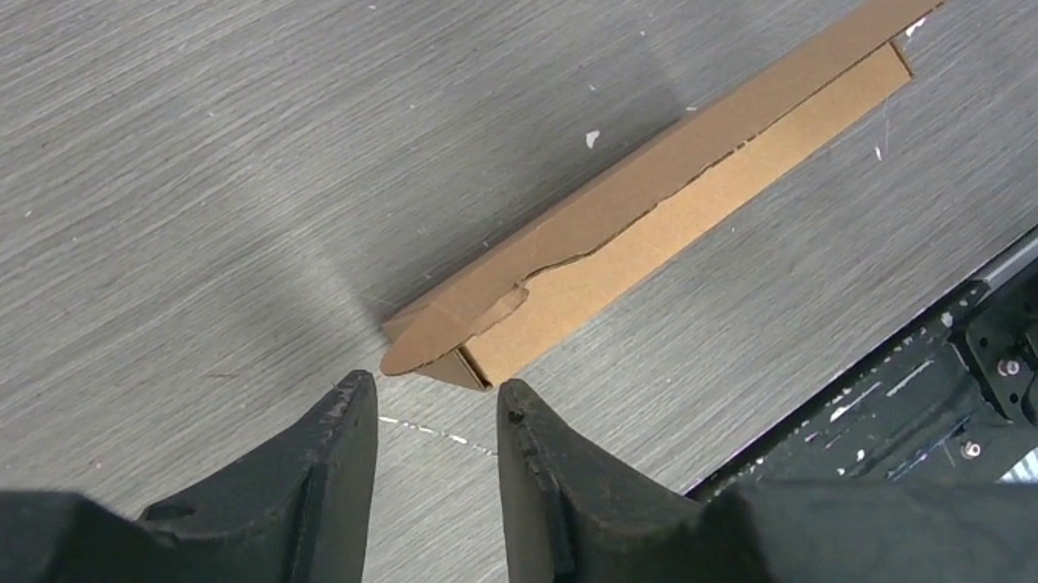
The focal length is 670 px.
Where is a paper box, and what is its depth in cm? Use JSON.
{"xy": [685, 197], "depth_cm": 21.2}
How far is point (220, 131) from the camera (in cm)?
31.4
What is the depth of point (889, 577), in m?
0.031
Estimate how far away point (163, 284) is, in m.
0.306
